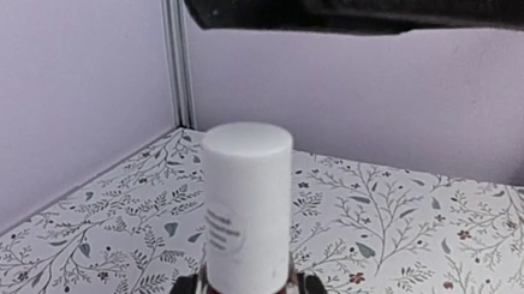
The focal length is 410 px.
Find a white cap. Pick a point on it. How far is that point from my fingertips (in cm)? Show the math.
Where the fingertips would meet: at (247, 293), depth ≈ 9.4 cm
White cap: at (245, 155), depth ≈ 6.2 cm
Forward = object depth - fingertip depth = 6.2 - 9.4 = -3.2 cm
Right of the fingertips ≈ 0.0 cm
Down from the fingertips ≈ -4.1 cm
Distance = sqrt(forward^2 + right^2 + down^2) = sqrt((-3.2)^2 + 0.0^2 + (-4.1)^2) = 5.2 cm
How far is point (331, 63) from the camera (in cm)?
69.7
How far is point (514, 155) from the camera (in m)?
0.580
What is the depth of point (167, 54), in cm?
83.8
